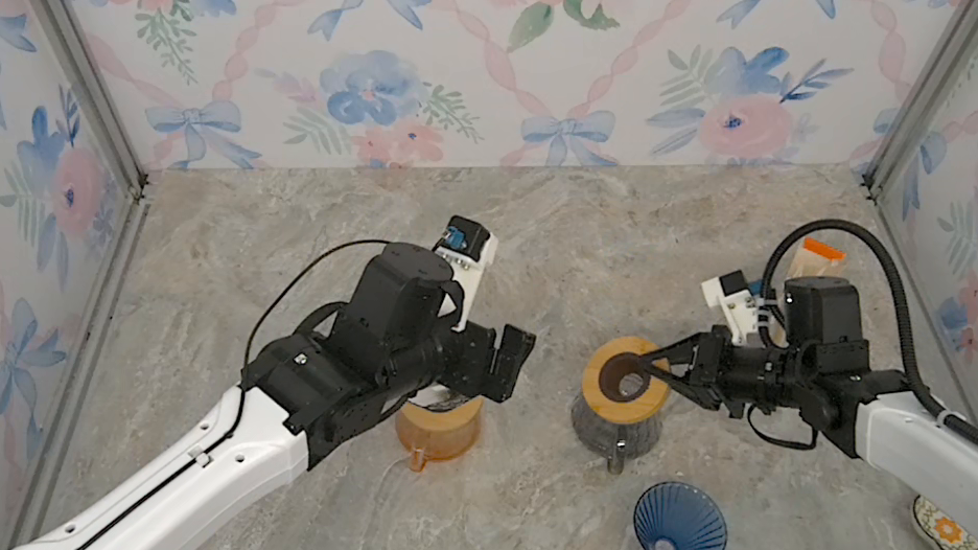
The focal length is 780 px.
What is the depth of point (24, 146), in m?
0.977
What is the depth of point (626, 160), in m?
1.253
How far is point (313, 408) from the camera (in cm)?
51.7
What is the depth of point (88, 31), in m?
1.059
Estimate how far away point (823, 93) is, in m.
1.153
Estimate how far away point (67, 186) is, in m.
1.082
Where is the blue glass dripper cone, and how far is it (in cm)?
(680, 529), 84.7 cm
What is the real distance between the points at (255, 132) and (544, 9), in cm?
47.6
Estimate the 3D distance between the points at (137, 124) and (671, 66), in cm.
79.9
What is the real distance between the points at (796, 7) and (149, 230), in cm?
97.0
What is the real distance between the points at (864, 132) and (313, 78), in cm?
84.6
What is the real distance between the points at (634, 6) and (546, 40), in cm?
12.4
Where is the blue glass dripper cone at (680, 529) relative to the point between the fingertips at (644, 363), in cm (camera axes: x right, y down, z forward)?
3.6, 17.8, -1.6
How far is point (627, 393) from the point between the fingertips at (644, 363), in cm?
3.9
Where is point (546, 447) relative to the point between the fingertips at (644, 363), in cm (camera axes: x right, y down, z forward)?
-9.8, 11.3, 8.5
